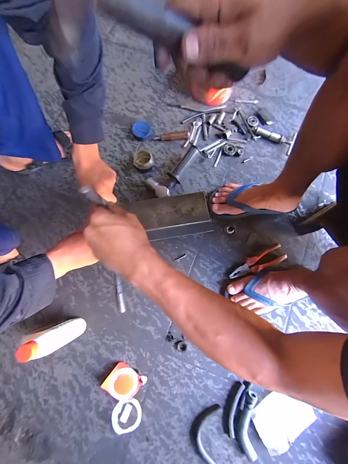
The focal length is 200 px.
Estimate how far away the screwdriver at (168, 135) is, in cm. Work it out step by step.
Edges: (152, 138), (189, 136)
Actual span across the line of sight ~ 11.9 cm
Apparent span = sqrt((189 - 152)**2 + (138 - 136)**2) = 37 px
Depth = focal length * actual span / apparent span = 200 * 11.9 / 37 = 64.3 cm
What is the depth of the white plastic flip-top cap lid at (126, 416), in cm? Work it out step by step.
Edges: (126, 400), (126, 434)
Actual span across the line of sight ~ 8.2 cm
Apparent span = 434 - 400 = 34 px
Depth = focal length * actual span / apparent span = 200 * 8.2 / 34 = 48.2 cm
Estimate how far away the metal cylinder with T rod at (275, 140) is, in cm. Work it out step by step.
Edges: (252, 129), (296, 136)
Actual span across the line of sight ~ 14.8 cm
Apparent span = sqrt((296 - 252)**2 + (136 - 129)**2) = 45 px
Depth = focal length * actual span / apparent span = 200 * 14.8 / 45 = 65.8 cm
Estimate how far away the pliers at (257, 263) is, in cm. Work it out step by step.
Edges: (231, 279), (284, 253)
Actual span across the line of sight ~ 17.2 cm
Apparent span = sqrt((284 - 231)**2 + (279 - 253)**2) = 59 px
Depth = focal length * actual span / apparent span = 200 * 17.2 / 59 = 58.3 cm
